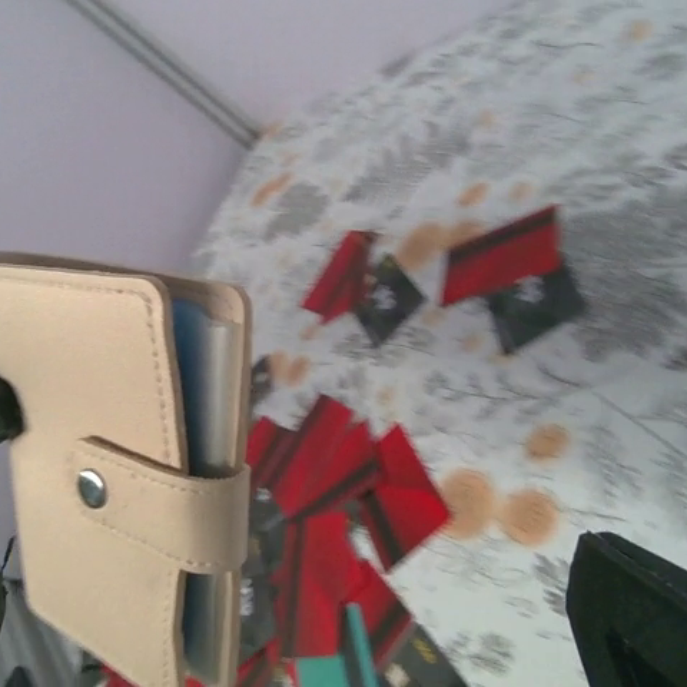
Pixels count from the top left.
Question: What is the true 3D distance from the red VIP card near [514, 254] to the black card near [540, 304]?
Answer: 5.1 cm

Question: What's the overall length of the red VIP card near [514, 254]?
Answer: I'd say 8.0 cm.

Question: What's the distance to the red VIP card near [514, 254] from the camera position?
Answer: Looks like 39.6 cm.

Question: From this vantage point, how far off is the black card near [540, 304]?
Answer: It's about 35.9 cm away.

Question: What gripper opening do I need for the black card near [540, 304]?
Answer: I'd say 5.0 cm.

